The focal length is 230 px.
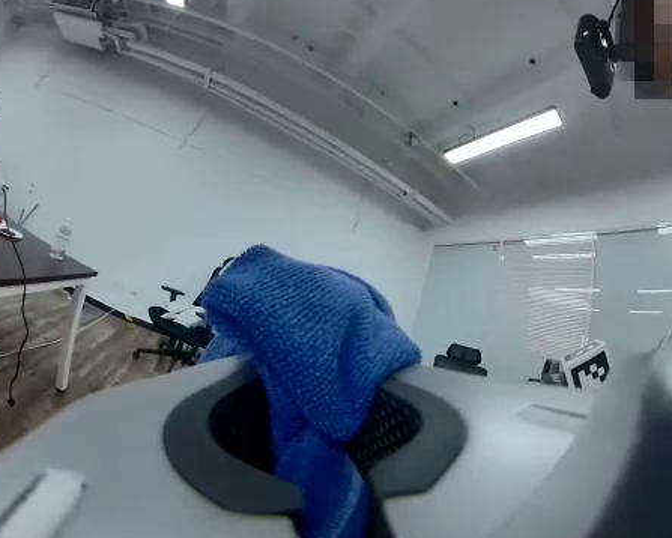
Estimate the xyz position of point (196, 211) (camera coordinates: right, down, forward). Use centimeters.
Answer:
(-155.1, -61.8, 218.1)

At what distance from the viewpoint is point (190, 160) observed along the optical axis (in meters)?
2.079

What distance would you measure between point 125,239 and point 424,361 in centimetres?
406.8

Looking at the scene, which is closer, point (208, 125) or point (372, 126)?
point (208, 125)

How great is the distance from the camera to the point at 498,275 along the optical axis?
2.620 m

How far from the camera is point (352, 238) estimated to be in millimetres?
3181

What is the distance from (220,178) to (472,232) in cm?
346.3

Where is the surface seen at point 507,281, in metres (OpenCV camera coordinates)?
(2.100, 0.208, 2.508)

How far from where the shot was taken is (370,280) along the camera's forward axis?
336.3 cm

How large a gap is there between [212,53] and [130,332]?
344.4 cm

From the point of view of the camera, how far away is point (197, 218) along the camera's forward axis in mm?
2198

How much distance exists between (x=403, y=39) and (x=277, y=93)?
169.4 centimetres

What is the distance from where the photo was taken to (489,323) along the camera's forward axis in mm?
2568

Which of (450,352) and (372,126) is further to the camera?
(372,126)

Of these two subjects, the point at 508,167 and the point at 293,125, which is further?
the point at 508,167

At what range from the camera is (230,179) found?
234.0 centimetres

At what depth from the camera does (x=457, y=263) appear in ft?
10.358

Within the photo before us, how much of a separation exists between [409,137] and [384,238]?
1.592 meters

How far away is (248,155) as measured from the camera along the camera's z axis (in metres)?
2.417

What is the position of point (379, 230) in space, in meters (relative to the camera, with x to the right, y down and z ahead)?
(0.668, -0.573, 3.407)

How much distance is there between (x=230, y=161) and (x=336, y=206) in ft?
4.918
